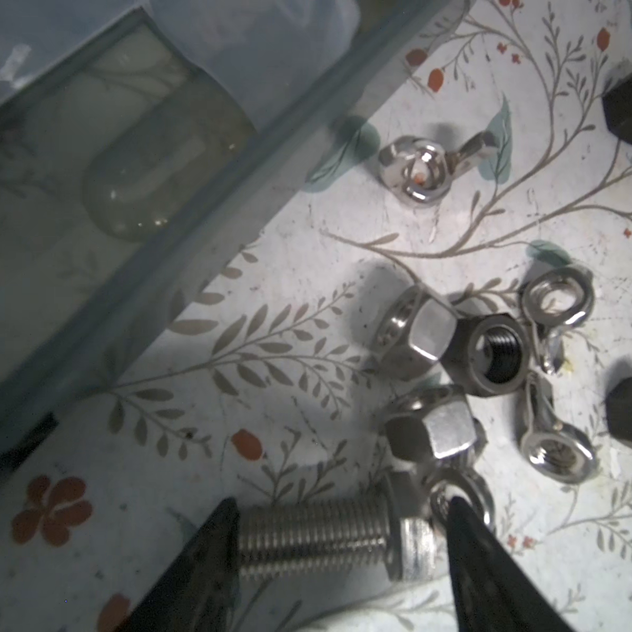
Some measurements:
Is the separation between the silver screw located at x=318, y=534 and the tool tip below 0.02 m?
Answer:
yes
